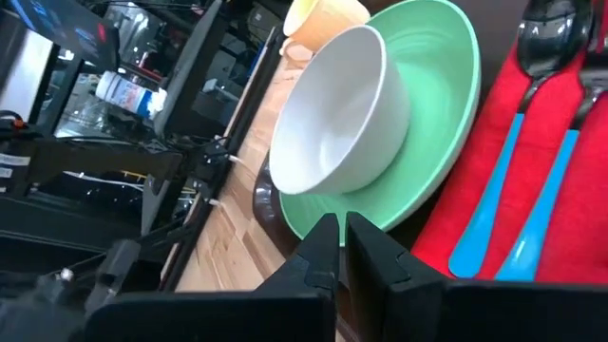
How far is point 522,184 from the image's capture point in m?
0.191

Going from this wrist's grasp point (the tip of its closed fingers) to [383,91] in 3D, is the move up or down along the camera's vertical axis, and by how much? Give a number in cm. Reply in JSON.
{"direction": "up", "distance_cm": 7.8}

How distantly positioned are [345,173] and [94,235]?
9.739 feet

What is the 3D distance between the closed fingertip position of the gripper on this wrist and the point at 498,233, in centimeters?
13.9

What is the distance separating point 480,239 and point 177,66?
131.5cm

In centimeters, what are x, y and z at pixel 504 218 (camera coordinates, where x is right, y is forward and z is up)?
(12.4, 19.3, -2.8)

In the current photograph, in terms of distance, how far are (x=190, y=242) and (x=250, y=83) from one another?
41.5 centimetres

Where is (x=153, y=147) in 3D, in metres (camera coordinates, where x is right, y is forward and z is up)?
(-0.311, 0.610, 0.050)

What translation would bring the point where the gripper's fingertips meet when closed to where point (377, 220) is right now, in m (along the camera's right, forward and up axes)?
(0.049, 0.160, -0.023)

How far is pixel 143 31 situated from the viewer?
10.259 ft

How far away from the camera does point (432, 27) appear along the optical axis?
27.4 cm

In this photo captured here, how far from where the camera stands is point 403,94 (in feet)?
0.837

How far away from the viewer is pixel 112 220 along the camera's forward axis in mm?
2780

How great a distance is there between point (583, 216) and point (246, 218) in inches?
17.85

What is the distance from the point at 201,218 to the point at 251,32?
3.026 metres

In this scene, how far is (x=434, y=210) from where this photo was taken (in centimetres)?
23.0

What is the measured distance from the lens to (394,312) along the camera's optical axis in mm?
56

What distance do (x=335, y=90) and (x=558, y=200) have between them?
236mm

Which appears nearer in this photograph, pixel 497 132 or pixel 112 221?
pixel 497 132

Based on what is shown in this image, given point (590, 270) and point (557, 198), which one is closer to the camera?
point (590, 270)

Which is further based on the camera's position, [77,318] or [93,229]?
[93,229]

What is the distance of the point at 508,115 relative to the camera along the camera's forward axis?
0.680ft

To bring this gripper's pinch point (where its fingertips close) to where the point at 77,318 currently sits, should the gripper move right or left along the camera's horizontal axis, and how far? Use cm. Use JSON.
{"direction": "left", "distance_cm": 15.9}

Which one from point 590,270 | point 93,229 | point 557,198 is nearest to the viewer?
point 590,270

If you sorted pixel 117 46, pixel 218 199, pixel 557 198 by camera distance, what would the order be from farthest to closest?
1. pixel 117 46
2. pixel 218 199
3. pixel 557 198

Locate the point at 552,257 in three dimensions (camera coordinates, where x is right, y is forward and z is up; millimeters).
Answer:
(133, 166, -46)

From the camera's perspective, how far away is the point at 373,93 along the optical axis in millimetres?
330
